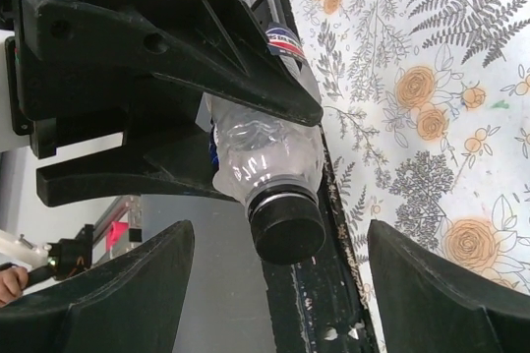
The bottle at <267, 156> lies at a distance from the black cap at <287, 223> of about 4cm.
In reality, the bottle at <267, 156> is 5cm wide.
From the image, the width of the black cap at <287, 223> is estimated at 3cm.
The distance between the lens and the bottle at <267, 156> is 17cm.
The depth of the black cap at <287, 223> is 15cm.
